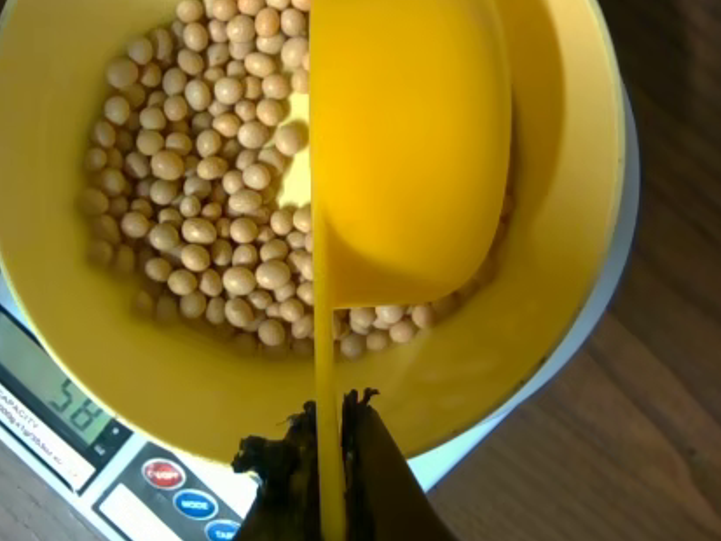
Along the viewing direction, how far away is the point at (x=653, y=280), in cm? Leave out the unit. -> 18.1
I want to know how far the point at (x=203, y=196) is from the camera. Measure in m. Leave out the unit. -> 0.149
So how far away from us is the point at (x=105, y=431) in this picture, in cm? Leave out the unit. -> 18.6
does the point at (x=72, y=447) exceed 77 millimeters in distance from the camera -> yes
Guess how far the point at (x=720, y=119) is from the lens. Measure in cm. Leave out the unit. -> 17.3
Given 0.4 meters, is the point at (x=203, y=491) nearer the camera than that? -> yes
